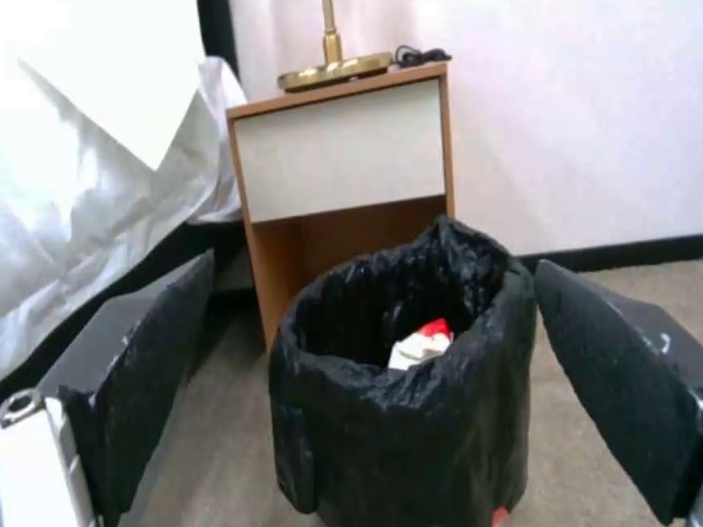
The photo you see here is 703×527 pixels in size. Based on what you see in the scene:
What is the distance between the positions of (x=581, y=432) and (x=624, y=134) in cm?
58.7

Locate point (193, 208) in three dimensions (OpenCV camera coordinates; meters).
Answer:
(-0.238, -0.061, 0.601)

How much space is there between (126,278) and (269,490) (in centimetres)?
32.6

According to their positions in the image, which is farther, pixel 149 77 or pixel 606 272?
pixel 606 272

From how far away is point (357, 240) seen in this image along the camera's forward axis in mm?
1078

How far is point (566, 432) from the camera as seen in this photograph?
0.633 meters

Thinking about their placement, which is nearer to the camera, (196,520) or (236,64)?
(196,520)

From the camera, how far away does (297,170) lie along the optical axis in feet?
2.348

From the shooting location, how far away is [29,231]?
0.359 meters

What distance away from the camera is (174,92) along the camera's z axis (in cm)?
44.8

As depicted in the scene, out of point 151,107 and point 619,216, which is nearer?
point 151,107

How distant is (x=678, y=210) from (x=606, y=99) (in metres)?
0.275

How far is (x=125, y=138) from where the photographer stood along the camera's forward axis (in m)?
0.427

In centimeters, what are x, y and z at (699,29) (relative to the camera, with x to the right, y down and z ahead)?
(73.0, -36.8, 85.8)

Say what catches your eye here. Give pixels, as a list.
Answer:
- red-and-white crumpled packet (420, 345)

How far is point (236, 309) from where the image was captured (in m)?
1.180

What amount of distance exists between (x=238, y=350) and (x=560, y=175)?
84.9 cm

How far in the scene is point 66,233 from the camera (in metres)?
0.403
